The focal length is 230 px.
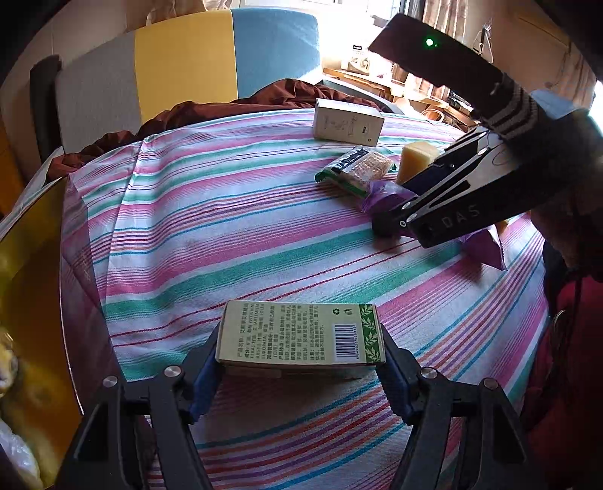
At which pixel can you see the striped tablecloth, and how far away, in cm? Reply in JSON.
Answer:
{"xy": [211, 234], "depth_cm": 17.2}

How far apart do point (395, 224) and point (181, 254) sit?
167 mm

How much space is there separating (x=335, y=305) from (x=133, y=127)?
3.184ft

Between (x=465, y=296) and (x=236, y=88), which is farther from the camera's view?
(x=236, y=88)

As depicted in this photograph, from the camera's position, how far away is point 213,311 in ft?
0.44

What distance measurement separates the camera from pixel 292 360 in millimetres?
83

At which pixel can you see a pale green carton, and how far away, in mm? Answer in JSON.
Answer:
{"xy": [302, 332], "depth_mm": 92}

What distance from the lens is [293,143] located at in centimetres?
28.3

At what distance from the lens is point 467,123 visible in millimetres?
1164

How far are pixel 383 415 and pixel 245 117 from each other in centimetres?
44.2

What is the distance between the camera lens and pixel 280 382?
0.370 feet

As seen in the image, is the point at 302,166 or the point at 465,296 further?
the point at 302,166

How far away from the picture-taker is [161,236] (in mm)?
171

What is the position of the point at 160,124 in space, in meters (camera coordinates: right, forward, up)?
(-0.256, 0.313, 0.254)

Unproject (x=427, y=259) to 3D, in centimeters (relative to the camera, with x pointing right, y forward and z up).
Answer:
(10.8, 17.5, 0.2)

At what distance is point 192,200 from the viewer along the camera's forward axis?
0.20 m

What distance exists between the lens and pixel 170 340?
0.12 metres

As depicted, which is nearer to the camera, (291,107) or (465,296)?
(465,296)

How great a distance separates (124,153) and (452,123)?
2.04 meters

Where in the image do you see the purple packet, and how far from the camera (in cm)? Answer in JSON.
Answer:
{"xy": [380, 191], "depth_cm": 18.5}
